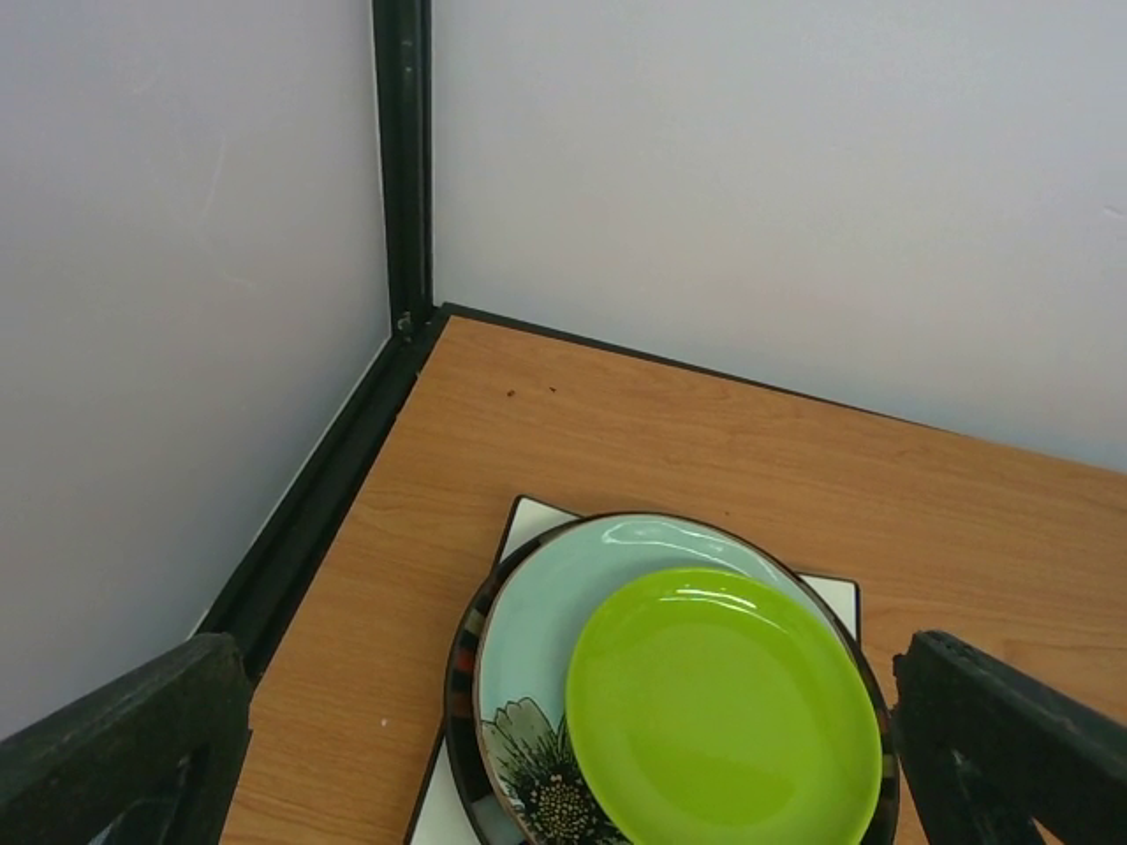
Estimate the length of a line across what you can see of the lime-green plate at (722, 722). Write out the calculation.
Actual size: about 15.1 cm
Edge pixels: (567, 706), (870, 706)
Apparent size = 870 - 567 = 303 px
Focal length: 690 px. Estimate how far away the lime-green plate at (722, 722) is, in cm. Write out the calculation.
Distance from the camera = focal length * actual size / apparent size = 690 * 15.1 / 303 = 34.4 cm
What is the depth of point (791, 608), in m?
0.369
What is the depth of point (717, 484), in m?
0.487
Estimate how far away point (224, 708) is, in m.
0.089
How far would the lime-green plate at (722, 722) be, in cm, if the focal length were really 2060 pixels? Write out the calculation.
Distance from the camera = focal length * actual size / apparent size = 2060 * 15.1 / 303 = 102.7 cm
